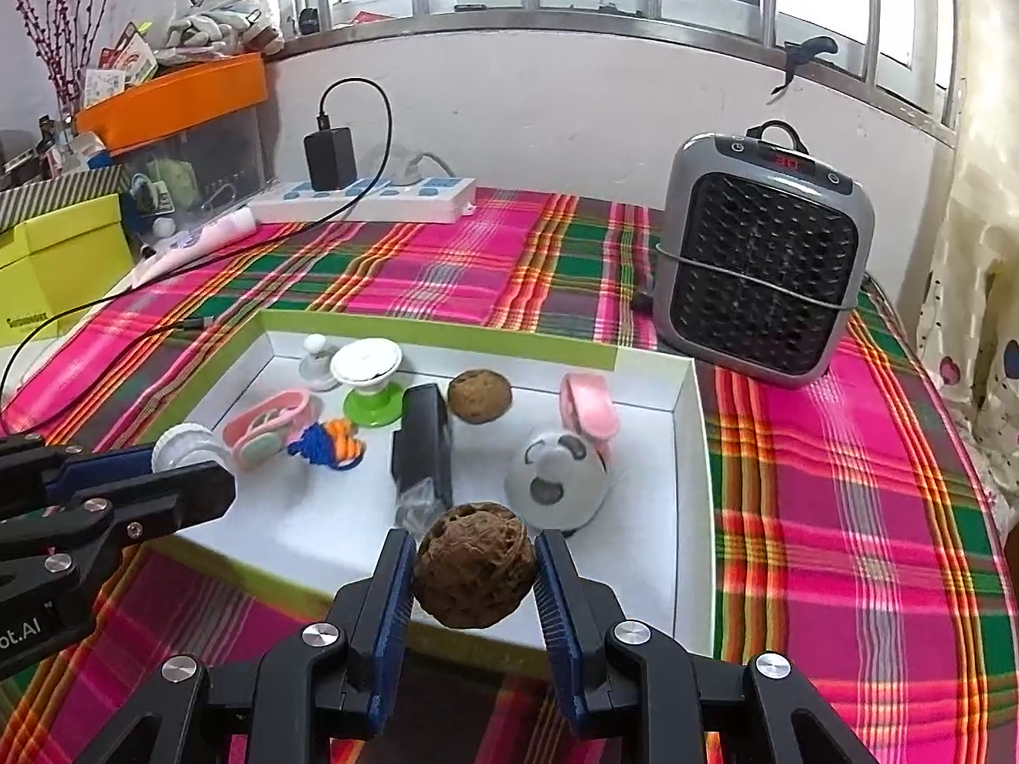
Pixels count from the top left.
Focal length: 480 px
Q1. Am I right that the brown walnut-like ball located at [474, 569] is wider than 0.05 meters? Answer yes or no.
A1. no

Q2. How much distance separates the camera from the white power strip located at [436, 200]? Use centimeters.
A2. 40.3

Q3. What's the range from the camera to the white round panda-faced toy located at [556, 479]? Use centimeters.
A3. 18.0

